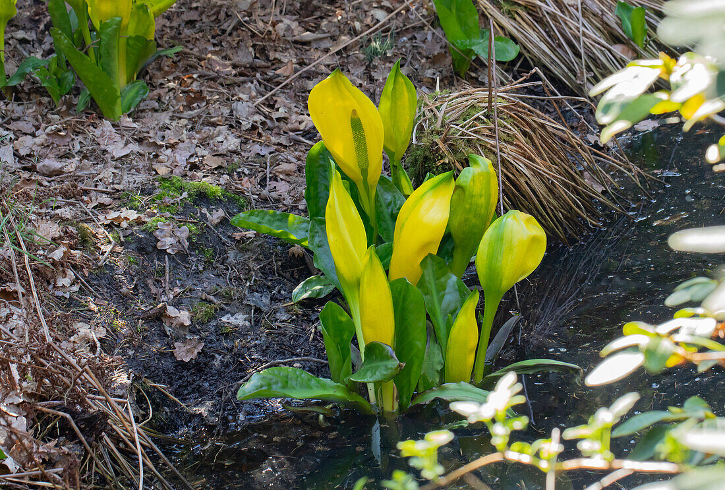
Measured from the camera, the green leaf seen at (298, 388) is thirty-six inches away.
From the lens, the surface at (515, 125) is about fifty-four inches away.
Of the two, the surface at (486, 146) and the surface at (419, 244), the farther is the surface at (486, 146).
The photo places the surface at (70, 382) at a depth of thirty-four inches.
As the crow flies, the green leaf seen at (298, 388) to the surface at (419, 244) is nine inches.
Going straight from the surface at (70, 382) to the surface at (486, 146) covers thirty-one inches.
